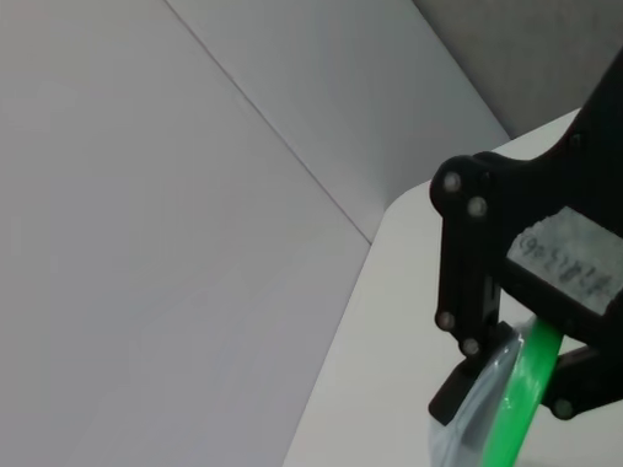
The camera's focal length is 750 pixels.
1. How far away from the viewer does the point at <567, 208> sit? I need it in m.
roughly 0.249 m
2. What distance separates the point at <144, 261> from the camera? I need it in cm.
roughly 51.9 cm
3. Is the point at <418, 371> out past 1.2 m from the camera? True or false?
false
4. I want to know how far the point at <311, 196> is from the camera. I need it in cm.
roughly 69.1 cm
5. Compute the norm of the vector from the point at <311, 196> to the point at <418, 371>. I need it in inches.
roughly 8.7 in
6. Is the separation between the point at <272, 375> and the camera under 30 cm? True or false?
false
